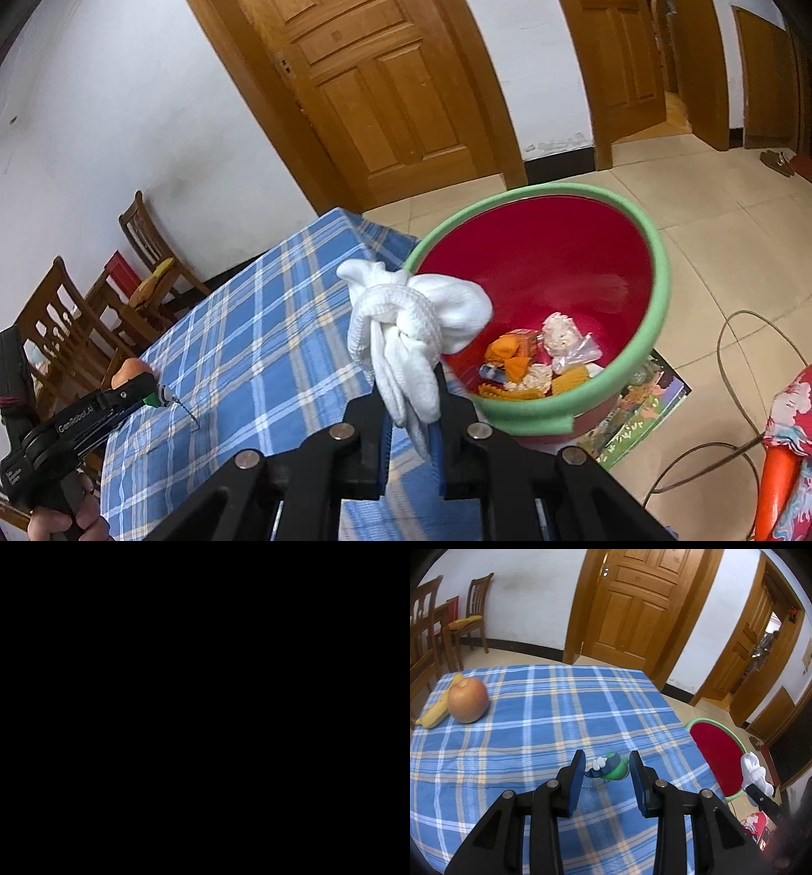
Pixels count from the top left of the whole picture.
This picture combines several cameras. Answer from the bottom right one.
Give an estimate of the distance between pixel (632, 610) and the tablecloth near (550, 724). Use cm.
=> 137.5 cm.
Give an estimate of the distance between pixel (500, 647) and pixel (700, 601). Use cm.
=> 197.2 cm.
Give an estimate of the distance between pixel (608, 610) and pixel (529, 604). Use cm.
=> 74.1 cm.
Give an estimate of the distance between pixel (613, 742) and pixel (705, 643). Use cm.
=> 130.4 cm.
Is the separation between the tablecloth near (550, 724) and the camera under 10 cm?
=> No.
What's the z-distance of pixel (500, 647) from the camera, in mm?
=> 1293 mm.
